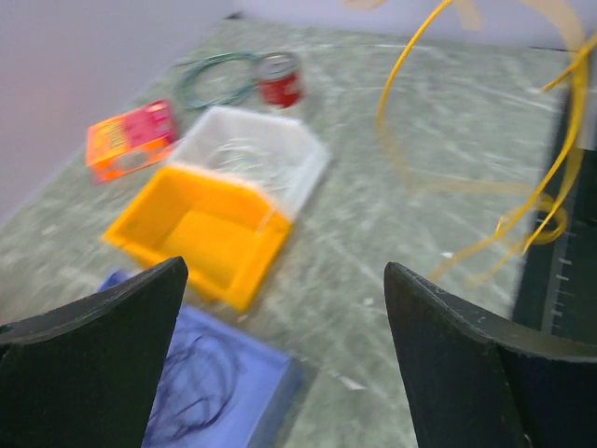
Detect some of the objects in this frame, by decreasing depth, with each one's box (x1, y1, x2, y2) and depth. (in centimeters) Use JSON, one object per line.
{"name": "green cable coil", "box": [174, 52, 259, 110], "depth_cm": 69.3}
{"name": "red and orange box", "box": [86, 100, 175, 182], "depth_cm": 57.2}
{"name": "white plastic bin", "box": [168, 106, 330, 221], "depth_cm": 53.5}
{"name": "red tin can", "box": [257, 52, 303, 109], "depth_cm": 50.1}
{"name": "yellow plastic bin", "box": [104, 166, 291, 313], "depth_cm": 48.2}
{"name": "black cable", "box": [143, 315, 241, 448], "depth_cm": 37.6}
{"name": "blue plastic bin", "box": [143, 305, 302, 448], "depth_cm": 37.1}

